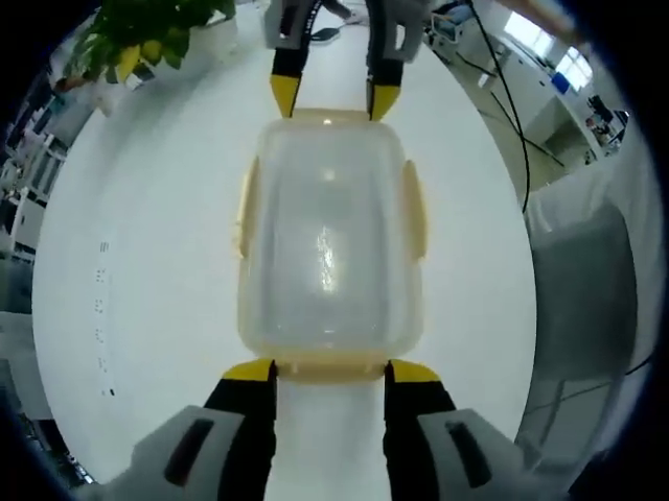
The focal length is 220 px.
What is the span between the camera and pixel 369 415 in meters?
0.164

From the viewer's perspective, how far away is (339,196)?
176mm

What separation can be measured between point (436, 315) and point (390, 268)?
74 millimetres

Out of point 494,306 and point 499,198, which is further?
point 499,198

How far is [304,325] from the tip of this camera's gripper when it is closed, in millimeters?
32

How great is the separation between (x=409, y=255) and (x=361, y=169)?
0.277ft

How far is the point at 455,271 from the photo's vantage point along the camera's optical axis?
0.646 feet

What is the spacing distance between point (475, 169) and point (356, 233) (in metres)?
0.204

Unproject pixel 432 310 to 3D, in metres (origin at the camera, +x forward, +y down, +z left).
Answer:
(0.188, 0.049, -0.095)

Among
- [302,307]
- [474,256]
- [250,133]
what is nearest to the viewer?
[302,307]

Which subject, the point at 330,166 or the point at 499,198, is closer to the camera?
the point at 330,166

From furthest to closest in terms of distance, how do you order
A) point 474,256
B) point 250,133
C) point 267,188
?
point 250,133
point 474,256
point 267,188

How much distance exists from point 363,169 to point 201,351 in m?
0.227

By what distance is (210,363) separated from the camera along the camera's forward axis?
0.169 metres

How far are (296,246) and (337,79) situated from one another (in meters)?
0.285

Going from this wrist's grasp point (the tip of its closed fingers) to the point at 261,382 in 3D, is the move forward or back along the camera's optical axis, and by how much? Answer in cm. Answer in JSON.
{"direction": "back", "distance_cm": 4.3}

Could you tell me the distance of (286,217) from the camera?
0.561 ft

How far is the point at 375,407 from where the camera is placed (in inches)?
6.56

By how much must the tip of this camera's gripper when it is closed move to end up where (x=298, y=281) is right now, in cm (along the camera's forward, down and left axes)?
(3.5, -3.4, 2.1)

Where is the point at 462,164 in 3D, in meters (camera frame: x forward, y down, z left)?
(0.229, -0.121, -0.169)

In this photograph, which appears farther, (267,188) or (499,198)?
(499,198)

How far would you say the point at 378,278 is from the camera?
0.164 m

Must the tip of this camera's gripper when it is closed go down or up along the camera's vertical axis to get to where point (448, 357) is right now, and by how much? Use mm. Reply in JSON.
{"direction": "down", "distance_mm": 47}

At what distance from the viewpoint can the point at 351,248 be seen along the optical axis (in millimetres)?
167

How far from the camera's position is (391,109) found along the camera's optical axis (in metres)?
0.244

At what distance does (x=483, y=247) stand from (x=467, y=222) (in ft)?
0.111

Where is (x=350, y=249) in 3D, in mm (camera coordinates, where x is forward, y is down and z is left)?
(167, -6, -15)
